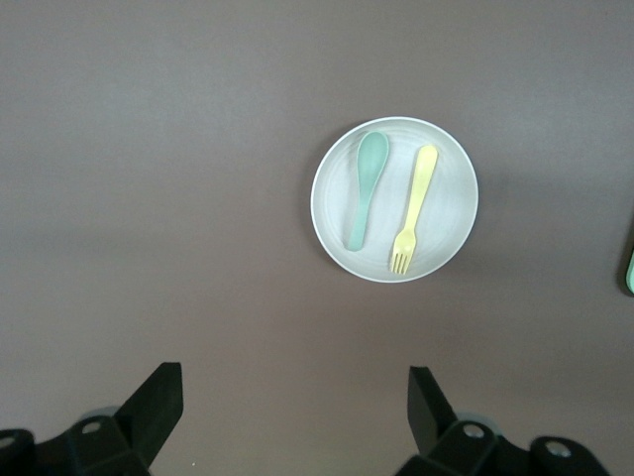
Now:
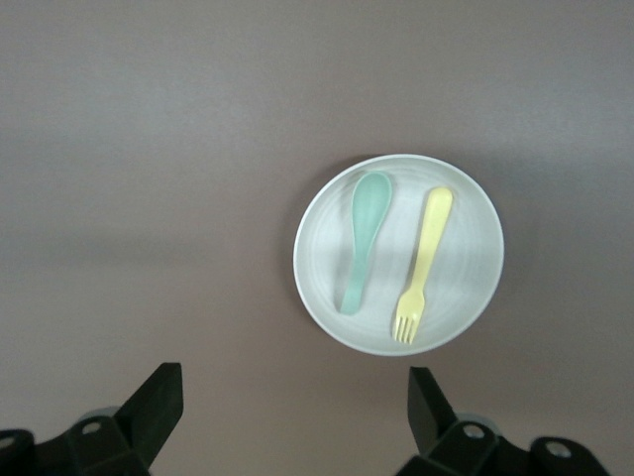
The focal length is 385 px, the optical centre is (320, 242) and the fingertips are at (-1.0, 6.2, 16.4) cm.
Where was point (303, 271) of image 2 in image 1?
[318, 214]
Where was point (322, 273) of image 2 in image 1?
[333, 216]
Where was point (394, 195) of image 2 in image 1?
[391, 152]
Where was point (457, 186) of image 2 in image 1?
[441, 145]
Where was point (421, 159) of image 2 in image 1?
[412, 121]
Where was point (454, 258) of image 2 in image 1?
[439, 204]
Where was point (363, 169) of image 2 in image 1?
[365, 129]
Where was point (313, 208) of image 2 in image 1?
[326, 161]
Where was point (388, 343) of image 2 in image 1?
[386, 274]
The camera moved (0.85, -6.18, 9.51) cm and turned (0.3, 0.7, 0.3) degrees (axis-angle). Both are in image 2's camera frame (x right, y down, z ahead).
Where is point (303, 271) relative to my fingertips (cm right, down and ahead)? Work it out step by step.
Same point in image 1: (318, 214)
Lens distortion: small
With the camera's turn undone = (318, 214) rotated by (-0.3, -0.7, -0.3) degrees = (313, 216)
Shift in y = 216 - 271 = -55 px
Pixels from centre = 216 - 242 = -26 px
Depth = (focal length × move down - pixels from centre × move ahead) / shift = (385 × (-6.18) - (-26) × 9.51) / (-55) = (-2379.3 - (-247.26)) / (-55) = -2132.04 / (-55) = 38.8 cm
Right of the camera = (x - centre x) × depth / focal length = (303 - 320) × 38.8 / 385 = -1.7 cm
Down from the camera = (y - centre y) × depth / focal length = (271 - 242) × 38.8 / 385 = 2.9 cm
Offset = (right, down, depth) - fingertips = (-1.7, 2.9, 38.8) - (-1.0, 6.2, 16.4) = (-0.7, -3.3, 22.4) cm
Would the fingertips close on that exact spot? no
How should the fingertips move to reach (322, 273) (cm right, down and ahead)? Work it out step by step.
Same point in image 1: (333, 216)
Lens distortion: small
With the camera's turn undone = (333, 216) rotated by (-0.3, -0.7, -0.3) degrees = (328, 218)
Shift in y = 218 - 273 = -55 px
Pixels from centre = 218 - 242 = -24 px
Depth = (focal length × move down - pixels from centre × move ahead) / shift = (385 × (-6.18) - (-24) × 9.51) / (-55) = (-2379.3 - (-228.24)) / (-55) = -2151.06 / (-55) = 39.1 cm
Right of the camera = (x - centre x) × depth / focal length = (322 - 320) × 39.1 / 385 = 0.2 cm
Down from the camera = (y - centre y) × depth / focal length = (273 - 242) × 39.1 / 385 = 3.1 cm
Offset = (right, down, depth) - fingertips = (0.2, 3.1, 39.1) - (-1.0, 6.2, 16.4) = (1.2, -3.1, 22.7) cm
Would the fingertips close on that exact spot? no
